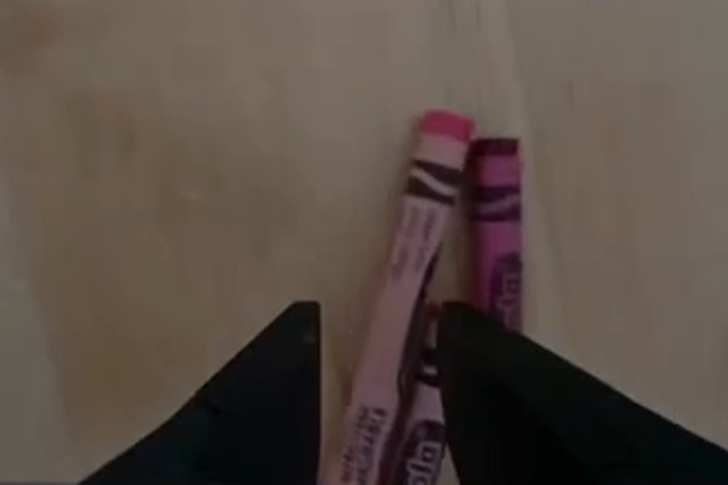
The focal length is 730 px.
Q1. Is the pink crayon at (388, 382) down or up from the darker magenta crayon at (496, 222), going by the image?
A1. Down.

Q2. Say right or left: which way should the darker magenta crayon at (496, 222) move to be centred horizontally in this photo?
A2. Left.

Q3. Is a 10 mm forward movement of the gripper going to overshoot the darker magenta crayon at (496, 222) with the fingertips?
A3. No.

